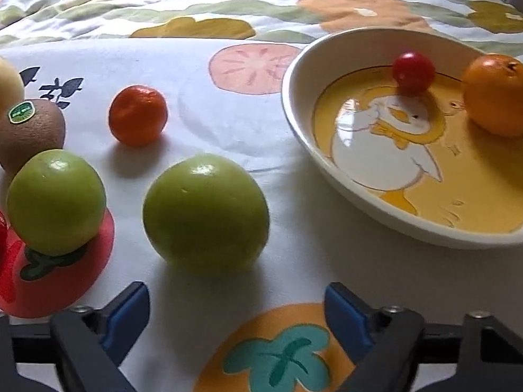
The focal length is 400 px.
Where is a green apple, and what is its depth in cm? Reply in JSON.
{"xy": [206, 216], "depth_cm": 15.9}
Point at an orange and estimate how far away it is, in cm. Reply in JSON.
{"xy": [503, 99], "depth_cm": 20.1}
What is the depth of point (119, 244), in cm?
20.2
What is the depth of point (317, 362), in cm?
15.7
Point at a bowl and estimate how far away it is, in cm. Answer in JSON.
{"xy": [477, 180], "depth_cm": 20.7}
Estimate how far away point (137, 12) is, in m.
0.829
